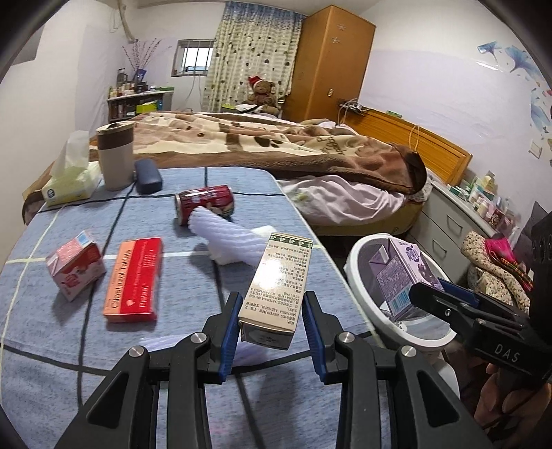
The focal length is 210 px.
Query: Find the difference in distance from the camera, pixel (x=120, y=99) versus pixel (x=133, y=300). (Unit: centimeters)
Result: 131.7cm.
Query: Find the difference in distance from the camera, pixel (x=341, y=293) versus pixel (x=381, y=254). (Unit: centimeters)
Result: 7.0cm.
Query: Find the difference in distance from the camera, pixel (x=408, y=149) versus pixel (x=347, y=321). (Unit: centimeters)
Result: 53.3cm.
